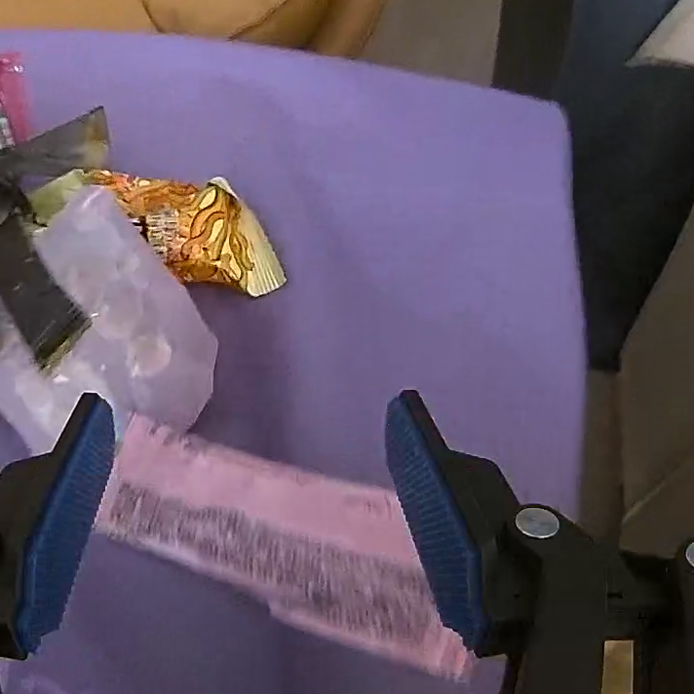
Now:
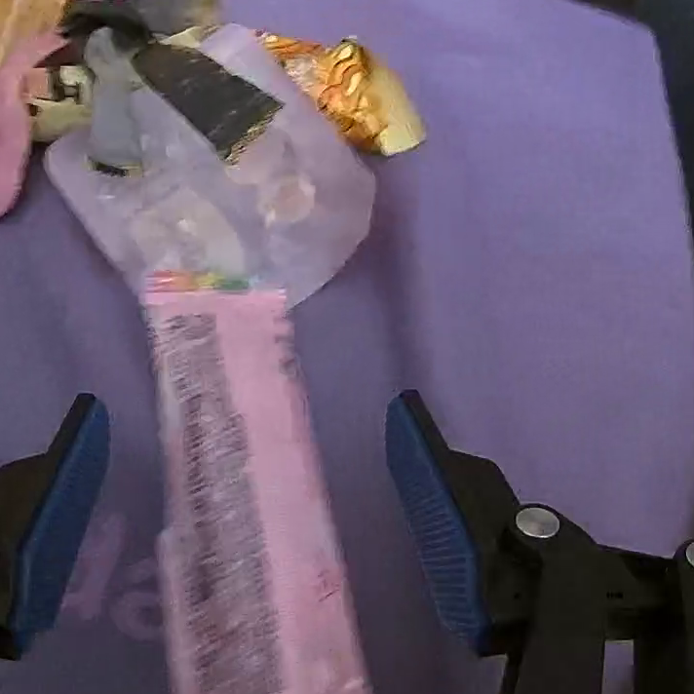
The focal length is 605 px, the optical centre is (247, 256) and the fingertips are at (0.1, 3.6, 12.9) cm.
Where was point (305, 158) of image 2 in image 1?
[162, 317]
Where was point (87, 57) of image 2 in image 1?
out of view
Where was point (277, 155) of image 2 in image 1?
[137, 315]
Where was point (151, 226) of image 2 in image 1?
[30, 381]
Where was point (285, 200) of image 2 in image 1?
[146, 355]
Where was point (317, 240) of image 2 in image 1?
[173, 392]
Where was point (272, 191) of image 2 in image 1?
[135, 347]
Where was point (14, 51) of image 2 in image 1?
out of view
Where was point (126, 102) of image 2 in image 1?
out of view
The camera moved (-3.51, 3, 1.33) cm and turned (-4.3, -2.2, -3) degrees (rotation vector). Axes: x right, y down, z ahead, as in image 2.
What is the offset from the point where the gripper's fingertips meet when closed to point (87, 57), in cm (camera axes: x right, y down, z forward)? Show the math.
In image 1: out of view, so can't triangulate
Estimated depth ≈ 17.2 cm
Right of the camera ≈ -4.9 cm
Down from the camera ≈ -6.1 cm
Offset = (right, down, depth) − fingertips = (-4.9, -6.1, 17.2) − (0.1, 3.6, 12.9) = (-5.0, -9.7, 4.3) cm
Would the fingertips close on that exact spot? no
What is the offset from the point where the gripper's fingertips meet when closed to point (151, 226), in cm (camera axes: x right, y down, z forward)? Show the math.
In image 1: (30, 381)
Lens distortion: too large to triangulate
Estimated depth ≈ 16.0 cm
Right of the camera = (x − centre x) × depth / focal length = (151 − 247) × 16.0 / 605 = -2.5 cm
Down from the camera = (y − centre y) × depth / focal length = (226 − 256) × 16.0 / 605 = -0.8 cm
Offset = (right, down, depth) − fingertips = (-2.5, -0.8, 16.0) − (0.1, 3.6, 12.9) = (-2.6, -4.4, 3.1) cm
Would the fingertips close on that exact spot? no
